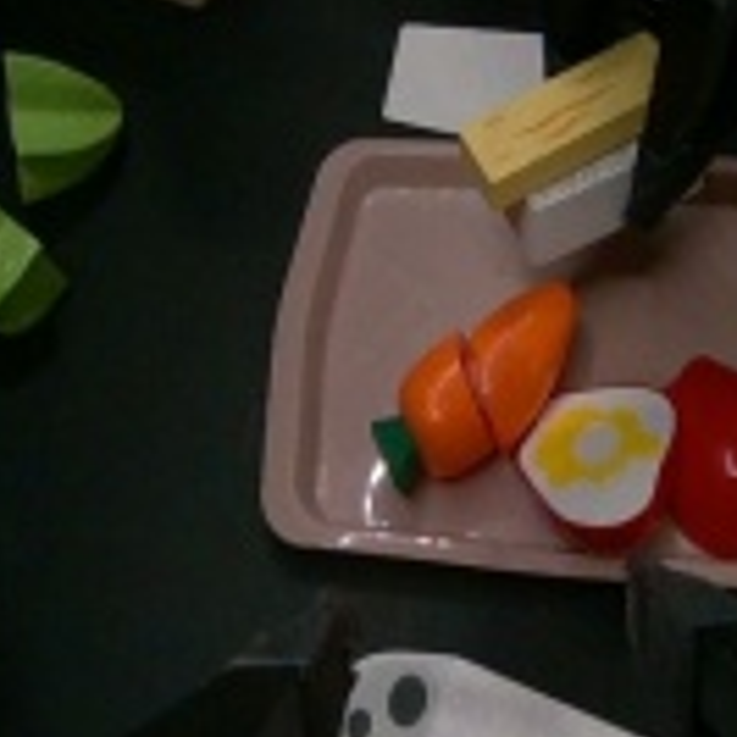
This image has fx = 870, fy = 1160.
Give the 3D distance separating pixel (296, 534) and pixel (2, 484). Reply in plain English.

Pixel (2, 484) lies at a distance from pixel (296, 534) of about 119 millimeters.

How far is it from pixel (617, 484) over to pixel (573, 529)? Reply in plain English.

Pixel (573, 529) lies at a distance from pixel (617, 484) of about 18 millimeters.

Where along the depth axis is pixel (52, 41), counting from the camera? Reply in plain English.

Pixel (52, 41) lies at roughly 452 millimeters from the camera.

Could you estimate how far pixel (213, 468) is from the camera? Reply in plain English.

Pixel (213, 468) is at a depth of 334 millimeters.

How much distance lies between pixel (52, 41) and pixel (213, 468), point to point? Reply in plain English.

The estimated distance from pixel (213, 468) to pixel (52, 41) is 210 millimeters.

